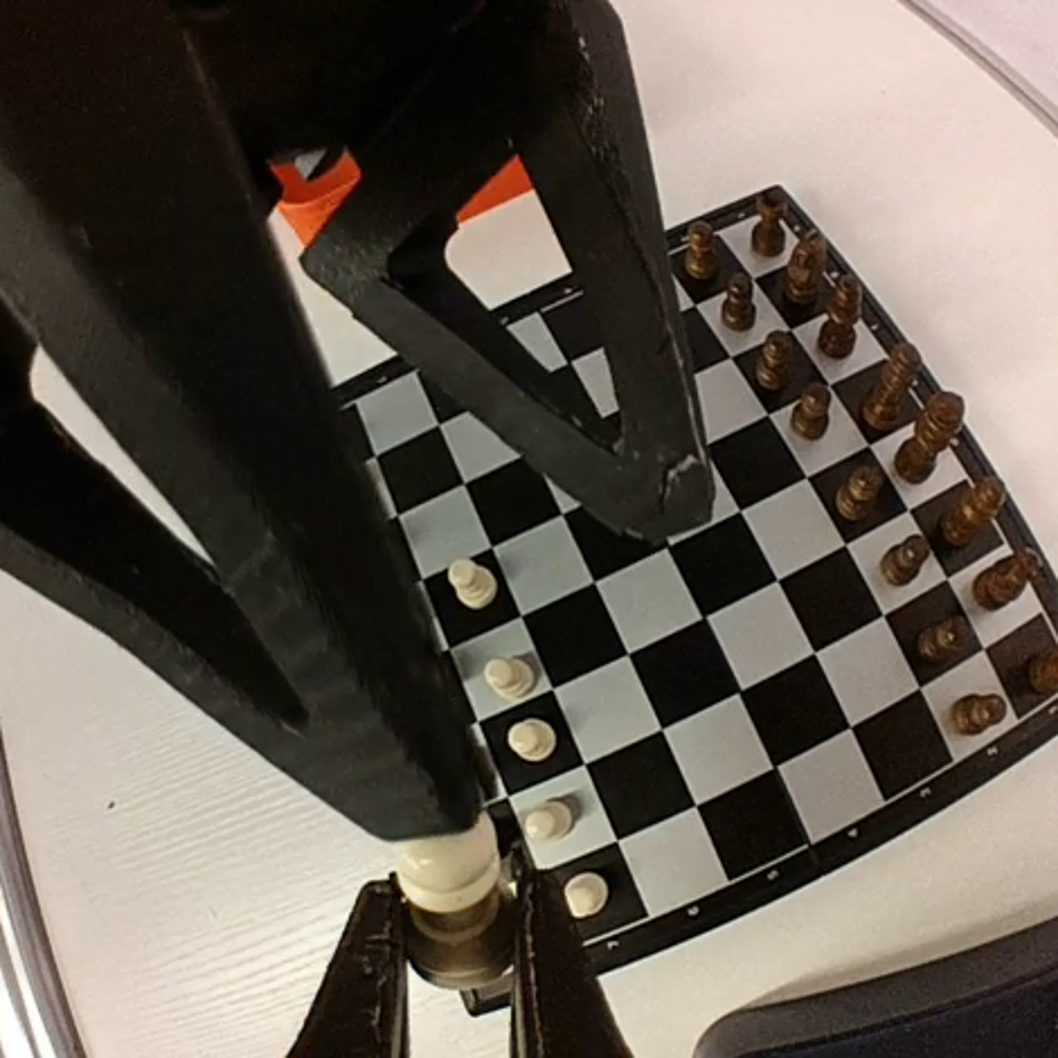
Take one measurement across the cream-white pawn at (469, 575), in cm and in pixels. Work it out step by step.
Real span ≈ 2.2 cm
Edge pixels: (461, 558), (485, 607)
Span in the image = √((485 - 461)² + (607 - 558)²) = 55 px
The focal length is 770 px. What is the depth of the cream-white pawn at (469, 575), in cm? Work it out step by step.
Depth = focal length × real span / span in the image = 770 × 2.2 / 55 = 30.8 cm
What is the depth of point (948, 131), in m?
0.34
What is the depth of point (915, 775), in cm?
24.1
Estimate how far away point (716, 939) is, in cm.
25.2
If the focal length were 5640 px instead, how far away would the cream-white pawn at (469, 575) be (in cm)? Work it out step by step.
Depth = focal length × real span / span in the image = 5640 × 2.2 / 55 = 225.6 cm
